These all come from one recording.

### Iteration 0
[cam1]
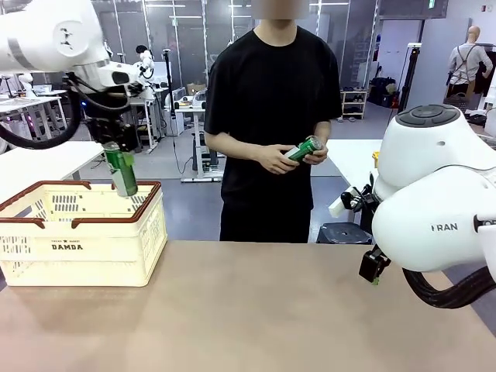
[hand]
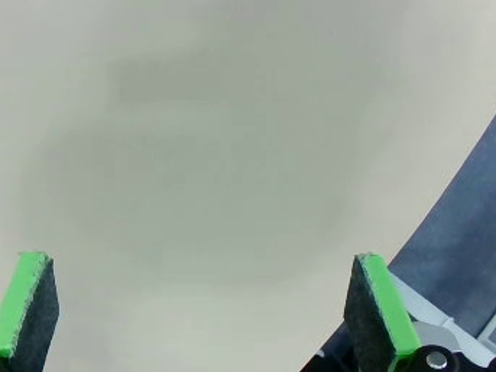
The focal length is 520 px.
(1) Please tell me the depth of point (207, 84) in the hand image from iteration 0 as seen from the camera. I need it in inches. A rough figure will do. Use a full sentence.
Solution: Relative to the camera, point (207, 84) in the hand image from iteration 0 sits at a depth of 12 inches.
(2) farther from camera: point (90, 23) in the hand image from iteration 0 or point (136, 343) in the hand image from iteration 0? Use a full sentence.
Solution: Of point (90, 23) in the hand image from iteration 0 and point (136, 343) in the hand image from iteration 0, the one farther from the camera is point (136, 343) in the hand image from iteration 0.

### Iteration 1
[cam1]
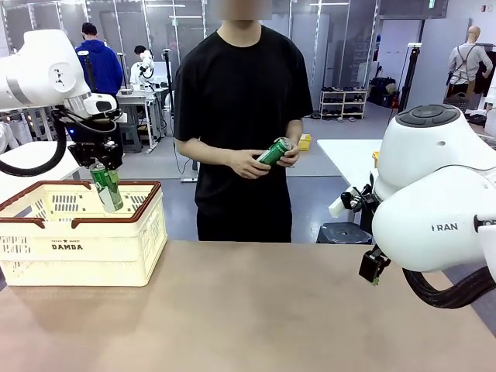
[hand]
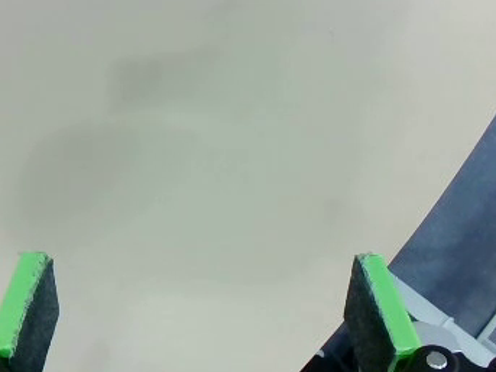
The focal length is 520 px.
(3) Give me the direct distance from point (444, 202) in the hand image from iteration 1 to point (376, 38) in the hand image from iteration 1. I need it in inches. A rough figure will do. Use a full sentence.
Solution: The distance separating point (444, 202) in the hand image from iteration 1 and point (376, 38) in the hand image from iteration 1 is roughly 60 inches.
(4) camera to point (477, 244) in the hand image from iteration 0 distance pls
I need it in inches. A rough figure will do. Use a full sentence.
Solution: Point (477, 244) in the hand image from iteration 0 appears at a camera distance of 75 inches.
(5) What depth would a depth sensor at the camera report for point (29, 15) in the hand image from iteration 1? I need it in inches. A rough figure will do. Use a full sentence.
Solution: By my estimate, point (29, 15) in the hand image from iteration 1 is 10 inches from the camera.
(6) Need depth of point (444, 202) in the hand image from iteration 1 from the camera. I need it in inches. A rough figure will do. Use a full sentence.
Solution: Point (444, 202) in the hand image from iteration 1 lies at roughly 69 inches from the camera.
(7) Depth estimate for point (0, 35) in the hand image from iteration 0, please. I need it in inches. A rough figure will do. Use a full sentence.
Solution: The photo places point (0, 35) in the hand image from iteration 0 at a depth of 10 inches.
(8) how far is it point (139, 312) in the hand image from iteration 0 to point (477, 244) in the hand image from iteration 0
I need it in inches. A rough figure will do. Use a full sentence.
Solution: Going straight from point (139, 312) in the hand image from iteration 0 to point (477, 244) in the hand image from iteration 0 covers 73 inches.
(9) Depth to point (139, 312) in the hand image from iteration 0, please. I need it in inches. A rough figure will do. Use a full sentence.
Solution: The distance between the lens and point (139, 312) in the hand image from iteration 0 is 14 inches.
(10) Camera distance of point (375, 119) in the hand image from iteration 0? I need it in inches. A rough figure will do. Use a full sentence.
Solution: From where the picture was taken, point (375, 119) in the hand image from iteration 0 is about 15 inches away.
